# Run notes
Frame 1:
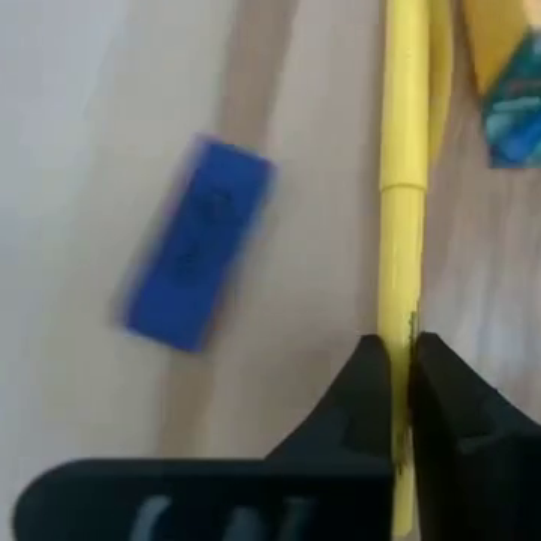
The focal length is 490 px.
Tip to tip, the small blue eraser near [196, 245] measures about 5 cm.
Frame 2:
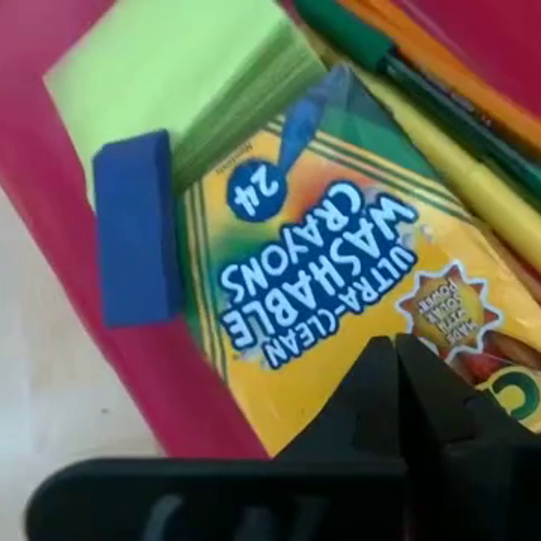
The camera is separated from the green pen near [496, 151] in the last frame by 14 cm.
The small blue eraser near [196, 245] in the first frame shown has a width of 2 cm.
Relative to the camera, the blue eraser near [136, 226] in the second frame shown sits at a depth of 13 cm.
